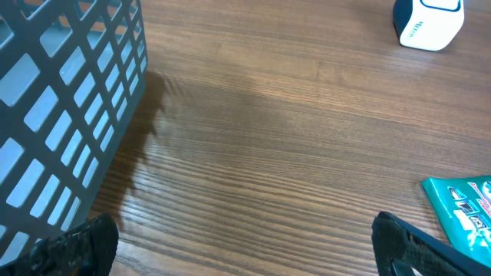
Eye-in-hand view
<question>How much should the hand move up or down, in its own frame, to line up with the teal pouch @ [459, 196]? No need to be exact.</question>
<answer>Go 4 inches down.</answer>
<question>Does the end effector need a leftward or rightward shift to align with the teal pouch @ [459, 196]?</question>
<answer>I'm going with right.</answer>
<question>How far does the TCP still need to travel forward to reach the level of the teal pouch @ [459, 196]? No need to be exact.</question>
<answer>6 inches forward.</answer>
